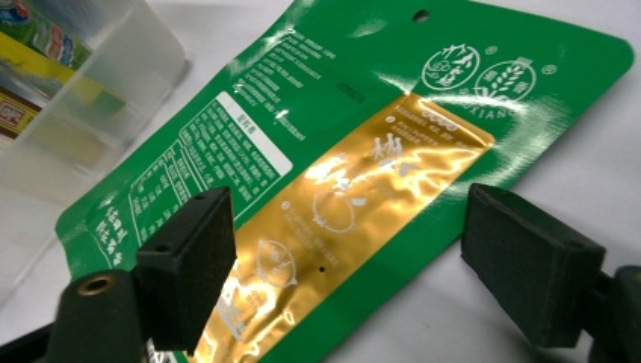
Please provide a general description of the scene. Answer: A green and gold package printed with white text and line drawings lies on a pale surface between two dark gripper fingers. In the upper-left corner, a translucent container holds some colorful packaged items.
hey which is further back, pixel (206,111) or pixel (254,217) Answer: Pixel (206,111).
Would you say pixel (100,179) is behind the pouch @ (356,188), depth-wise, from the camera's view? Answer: Yes.
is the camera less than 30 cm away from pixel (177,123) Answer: Yes.
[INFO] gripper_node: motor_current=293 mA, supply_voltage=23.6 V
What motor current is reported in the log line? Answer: The reported motor current is 293 mA.
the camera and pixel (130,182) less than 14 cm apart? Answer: No.
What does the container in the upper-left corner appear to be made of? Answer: It appears to be made of translucent plastic.
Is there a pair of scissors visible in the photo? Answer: No, there is not.
